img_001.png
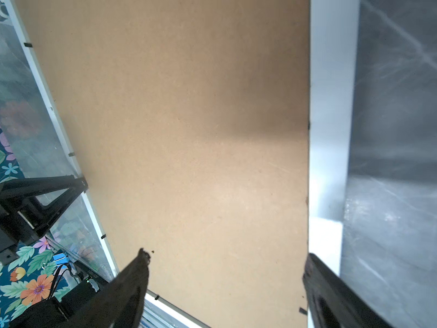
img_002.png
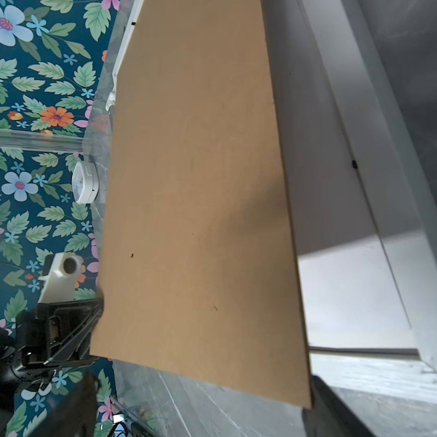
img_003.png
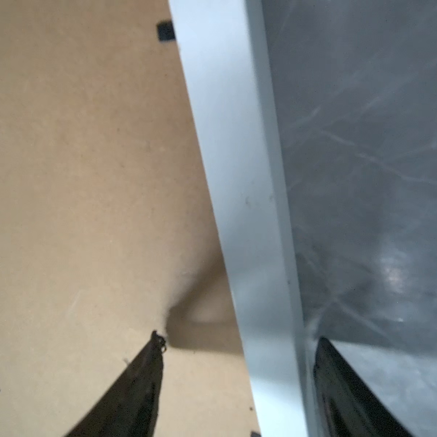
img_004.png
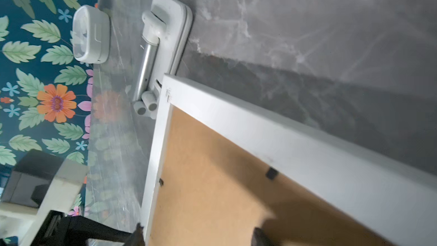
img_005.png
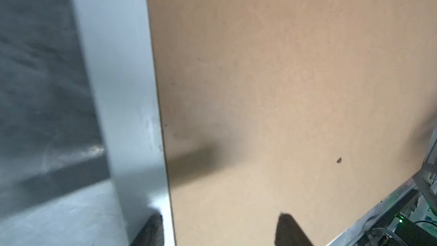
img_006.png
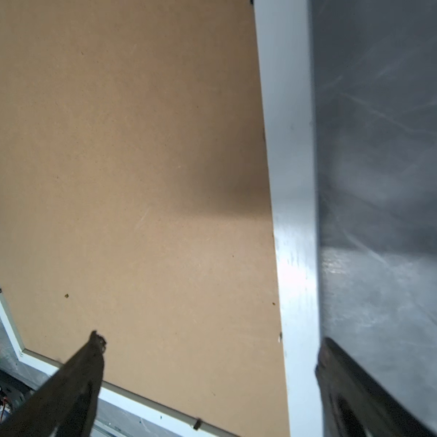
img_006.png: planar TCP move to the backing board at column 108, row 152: left by 6.0 cm, up by 5.1 cm
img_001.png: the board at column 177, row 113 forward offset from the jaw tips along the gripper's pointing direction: 8.0 cm
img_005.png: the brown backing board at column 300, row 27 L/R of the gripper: right
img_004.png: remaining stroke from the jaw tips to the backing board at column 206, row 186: 3.7 cm
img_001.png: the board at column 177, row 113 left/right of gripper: left
